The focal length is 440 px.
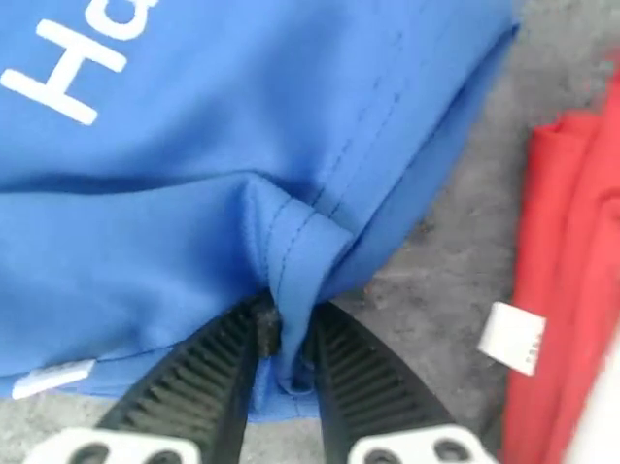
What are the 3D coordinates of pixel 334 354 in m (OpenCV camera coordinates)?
(0.006, 0.029, 0.103)

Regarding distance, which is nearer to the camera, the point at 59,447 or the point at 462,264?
the point at 59,447

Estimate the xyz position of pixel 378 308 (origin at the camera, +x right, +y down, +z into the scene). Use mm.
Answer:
(20, 22, 127)

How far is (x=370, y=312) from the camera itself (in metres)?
0.128

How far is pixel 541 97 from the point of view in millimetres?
119

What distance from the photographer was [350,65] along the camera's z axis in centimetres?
10.8

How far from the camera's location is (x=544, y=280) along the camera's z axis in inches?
4.36

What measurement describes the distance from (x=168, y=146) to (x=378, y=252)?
2.34 inches

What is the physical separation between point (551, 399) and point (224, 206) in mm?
91

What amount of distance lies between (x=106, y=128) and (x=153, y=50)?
0.022 m

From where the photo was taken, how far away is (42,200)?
106 mm

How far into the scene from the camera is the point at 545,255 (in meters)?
0.111

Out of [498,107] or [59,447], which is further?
[498,107]

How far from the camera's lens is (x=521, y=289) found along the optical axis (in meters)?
0.116

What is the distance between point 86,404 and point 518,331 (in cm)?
12.2

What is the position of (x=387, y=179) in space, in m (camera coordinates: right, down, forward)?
(0.019, -0.013, 0.108)

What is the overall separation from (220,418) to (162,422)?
0.010m

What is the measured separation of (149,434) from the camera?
77 mm

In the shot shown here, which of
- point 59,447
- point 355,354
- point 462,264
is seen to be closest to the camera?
point 59,447

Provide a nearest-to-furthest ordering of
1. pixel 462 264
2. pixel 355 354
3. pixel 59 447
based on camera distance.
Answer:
pixel 59 447, pixel 355 354, pixel 462 264

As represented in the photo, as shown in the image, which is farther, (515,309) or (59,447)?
(515,309)

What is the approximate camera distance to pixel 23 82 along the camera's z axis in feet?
0.344

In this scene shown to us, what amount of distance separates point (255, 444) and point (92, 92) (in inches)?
4.22
